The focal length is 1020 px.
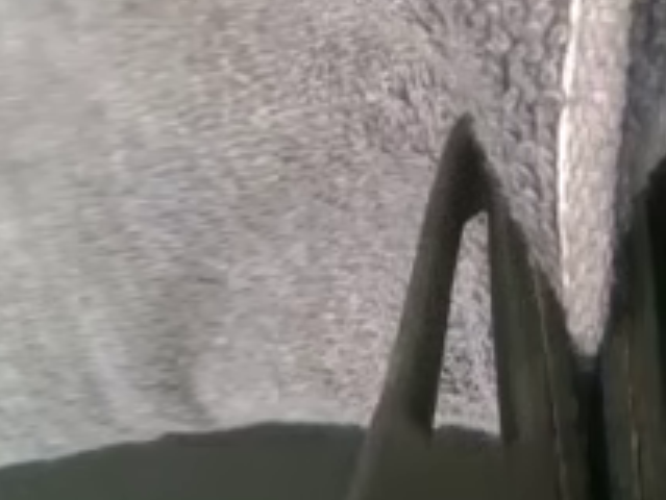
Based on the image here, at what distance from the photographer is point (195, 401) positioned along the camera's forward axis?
22.9 centimetres

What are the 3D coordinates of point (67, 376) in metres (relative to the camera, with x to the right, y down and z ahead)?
(-0.057, 0.027, 0.234)

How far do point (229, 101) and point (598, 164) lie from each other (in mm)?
109

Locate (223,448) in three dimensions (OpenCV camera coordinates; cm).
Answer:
(-2.3, 4.4, 23.8)

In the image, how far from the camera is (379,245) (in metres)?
0.199

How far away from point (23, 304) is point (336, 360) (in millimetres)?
69

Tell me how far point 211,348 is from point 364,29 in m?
0.078

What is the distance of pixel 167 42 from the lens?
0.650 feet

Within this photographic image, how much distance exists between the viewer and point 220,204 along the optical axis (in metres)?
0.207

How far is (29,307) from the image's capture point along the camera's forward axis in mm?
228

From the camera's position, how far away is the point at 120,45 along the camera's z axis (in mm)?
202

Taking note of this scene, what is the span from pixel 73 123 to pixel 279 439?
0.081 m

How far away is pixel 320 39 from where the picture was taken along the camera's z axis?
0.616 ft

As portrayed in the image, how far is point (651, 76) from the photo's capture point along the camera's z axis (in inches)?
4.01

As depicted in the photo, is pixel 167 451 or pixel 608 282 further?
pixel 167 451

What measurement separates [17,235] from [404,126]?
0.288 ft

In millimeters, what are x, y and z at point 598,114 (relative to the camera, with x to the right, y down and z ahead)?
(28, -14, 103)

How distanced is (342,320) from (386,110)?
4.5 centimetres

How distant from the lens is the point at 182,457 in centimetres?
24.3
